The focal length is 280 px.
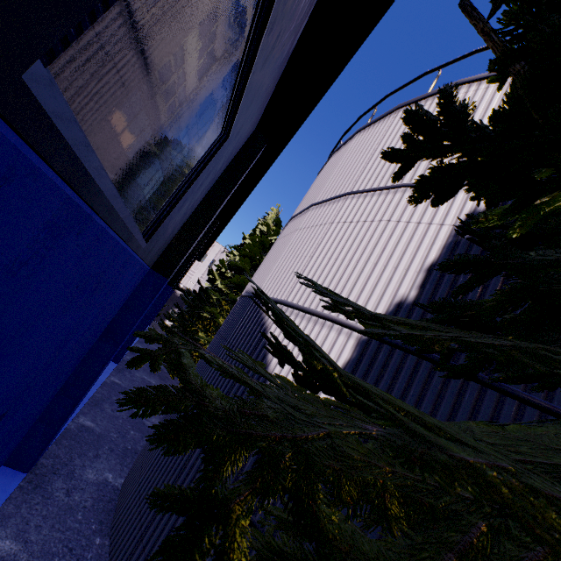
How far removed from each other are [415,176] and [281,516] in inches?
230

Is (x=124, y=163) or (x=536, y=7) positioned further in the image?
(x=124, y=163)

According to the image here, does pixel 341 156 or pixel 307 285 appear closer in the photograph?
pixel 307 285

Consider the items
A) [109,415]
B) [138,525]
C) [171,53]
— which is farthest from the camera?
[109,415]

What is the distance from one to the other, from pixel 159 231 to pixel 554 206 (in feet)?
17.0

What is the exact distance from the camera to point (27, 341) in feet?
8.77

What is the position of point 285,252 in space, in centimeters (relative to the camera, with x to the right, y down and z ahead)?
(13, -75, 758)

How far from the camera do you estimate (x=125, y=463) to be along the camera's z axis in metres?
8.23

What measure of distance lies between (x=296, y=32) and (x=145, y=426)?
12.9 m

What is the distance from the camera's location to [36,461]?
6113mm

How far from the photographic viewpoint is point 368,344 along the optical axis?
4.30 metres

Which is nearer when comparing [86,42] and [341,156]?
[86,42]

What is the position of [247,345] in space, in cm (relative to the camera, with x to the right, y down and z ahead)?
(-72, 143, 614)

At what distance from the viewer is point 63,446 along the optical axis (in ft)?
24.4

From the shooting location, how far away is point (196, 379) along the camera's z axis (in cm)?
111

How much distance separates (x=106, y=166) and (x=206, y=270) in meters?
43.2

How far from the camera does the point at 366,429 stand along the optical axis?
144cm

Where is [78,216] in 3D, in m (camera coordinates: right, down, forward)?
(-1.45, -0.46, 2.01)

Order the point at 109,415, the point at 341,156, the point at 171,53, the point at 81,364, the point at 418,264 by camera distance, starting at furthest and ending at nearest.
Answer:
the point at 109,415, the point at 341,156, the point at 81,364, the point at 418,264, the point at 171,53

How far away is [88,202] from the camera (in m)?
2.03

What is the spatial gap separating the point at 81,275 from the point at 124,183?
1.04 m

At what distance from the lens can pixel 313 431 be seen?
121 cm

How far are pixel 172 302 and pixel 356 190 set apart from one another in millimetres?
40264
